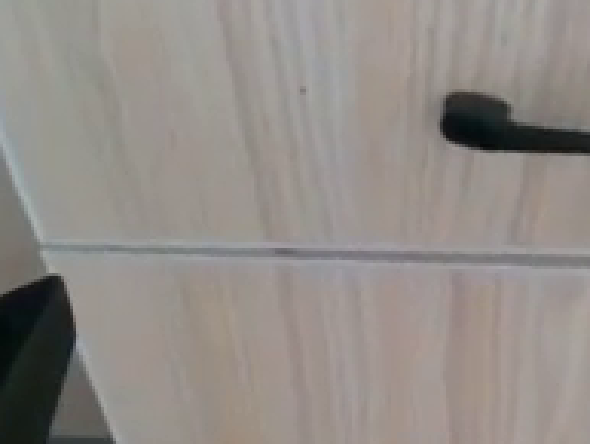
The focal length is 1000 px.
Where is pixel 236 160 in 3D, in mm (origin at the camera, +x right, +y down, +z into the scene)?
(-20, -21, 368)

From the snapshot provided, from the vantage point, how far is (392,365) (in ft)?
1.44

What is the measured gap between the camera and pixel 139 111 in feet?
1.17

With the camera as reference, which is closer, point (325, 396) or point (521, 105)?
point (521, 105)

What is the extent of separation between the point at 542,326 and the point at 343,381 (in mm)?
94

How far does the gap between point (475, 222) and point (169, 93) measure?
4.77 inches

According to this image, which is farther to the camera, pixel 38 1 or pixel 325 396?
pixel 325 396

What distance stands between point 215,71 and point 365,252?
0.10m

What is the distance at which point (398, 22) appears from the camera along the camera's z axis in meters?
0.33

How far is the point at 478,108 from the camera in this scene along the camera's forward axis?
335 mm

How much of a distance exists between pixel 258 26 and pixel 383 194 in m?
0.08

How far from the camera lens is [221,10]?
330 millimetres

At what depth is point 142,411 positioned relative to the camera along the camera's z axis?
0.48m

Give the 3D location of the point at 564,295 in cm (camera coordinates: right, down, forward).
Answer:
(11.1, 3.0, 40.0)

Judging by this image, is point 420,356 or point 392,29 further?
point 420,356

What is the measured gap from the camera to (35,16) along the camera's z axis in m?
0.34

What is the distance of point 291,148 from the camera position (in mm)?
362

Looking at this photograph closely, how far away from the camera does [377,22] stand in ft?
1.07

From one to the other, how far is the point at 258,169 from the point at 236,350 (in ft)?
0.34

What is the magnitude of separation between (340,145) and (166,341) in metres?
0.14

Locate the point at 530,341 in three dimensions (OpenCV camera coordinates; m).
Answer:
(0.102, 0.052, 0.421)
